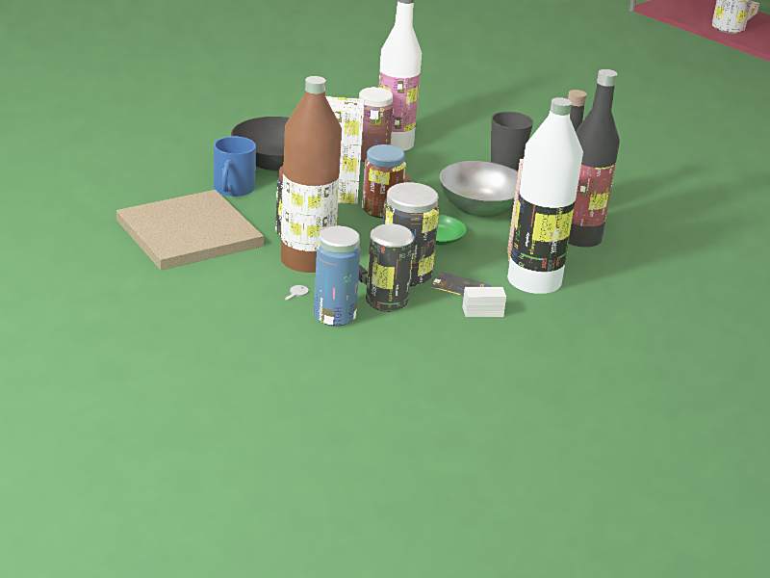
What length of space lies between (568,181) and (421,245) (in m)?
0.246

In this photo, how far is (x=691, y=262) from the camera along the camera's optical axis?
2.196 m

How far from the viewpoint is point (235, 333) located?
191.6cm

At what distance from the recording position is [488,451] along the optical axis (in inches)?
67.71

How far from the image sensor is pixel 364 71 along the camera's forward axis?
9.253 feet

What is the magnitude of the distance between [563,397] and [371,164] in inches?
23.30

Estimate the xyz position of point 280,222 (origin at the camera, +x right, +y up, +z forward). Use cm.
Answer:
(-17.2, 11.0, 214.7)

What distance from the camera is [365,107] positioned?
7.805 feet

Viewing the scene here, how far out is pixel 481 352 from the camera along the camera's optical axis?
75.59 inches

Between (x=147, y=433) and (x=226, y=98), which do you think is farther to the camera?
(x=226, y=98)

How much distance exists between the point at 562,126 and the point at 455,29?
1200mm

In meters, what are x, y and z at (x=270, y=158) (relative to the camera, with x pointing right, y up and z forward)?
(-0.203, 0.233, 2.319)

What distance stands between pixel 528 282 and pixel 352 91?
82.7 centimetres

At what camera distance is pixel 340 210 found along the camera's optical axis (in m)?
2.268

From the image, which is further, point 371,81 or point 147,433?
point 371,81

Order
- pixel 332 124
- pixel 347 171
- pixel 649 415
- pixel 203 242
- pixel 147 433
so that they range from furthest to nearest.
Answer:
pixel 347 171 > pixel 203 242 > pixel 332 124 > pixel 649 415 > pixel 147 433

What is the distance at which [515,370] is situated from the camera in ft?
6.185
